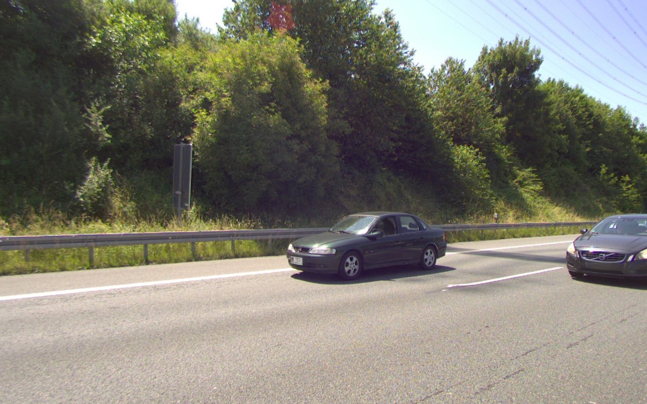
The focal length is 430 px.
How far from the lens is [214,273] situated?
969 centimetres

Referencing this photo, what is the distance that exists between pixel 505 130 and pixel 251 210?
3056 centimetres

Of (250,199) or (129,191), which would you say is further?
(250,199)

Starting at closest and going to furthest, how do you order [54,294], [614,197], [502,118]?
[54,294], [502,118], [614,197]

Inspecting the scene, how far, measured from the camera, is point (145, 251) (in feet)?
38.7

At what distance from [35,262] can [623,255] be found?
1270cm

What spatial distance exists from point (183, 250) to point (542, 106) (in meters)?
43.3

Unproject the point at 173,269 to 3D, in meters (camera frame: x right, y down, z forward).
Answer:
(-3.61, 1.56, 10.35)

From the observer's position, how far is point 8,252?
1014 cm

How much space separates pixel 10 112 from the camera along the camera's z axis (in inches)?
657

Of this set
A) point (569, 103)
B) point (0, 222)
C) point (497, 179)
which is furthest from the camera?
point (569, 103)

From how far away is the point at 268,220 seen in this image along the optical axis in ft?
59.6

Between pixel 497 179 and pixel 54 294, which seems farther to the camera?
pixel 497 179

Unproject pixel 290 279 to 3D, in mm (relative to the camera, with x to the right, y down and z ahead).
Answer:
(-689, 1557, 8908)

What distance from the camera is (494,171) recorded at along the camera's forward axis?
115 ft

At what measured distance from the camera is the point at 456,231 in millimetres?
21085

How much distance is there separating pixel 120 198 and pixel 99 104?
392 centimetres

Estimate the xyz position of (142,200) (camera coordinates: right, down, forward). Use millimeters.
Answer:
(-6734, -58, 16086)

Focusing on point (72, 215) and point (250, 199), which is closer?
point (72, 215)

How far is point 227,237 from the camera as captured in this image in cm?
1322

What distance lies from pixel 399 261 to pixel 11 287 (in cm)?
773

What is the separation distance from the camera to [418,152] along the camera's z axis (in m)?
27.6

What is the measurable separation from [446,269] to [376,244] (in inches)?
89.4
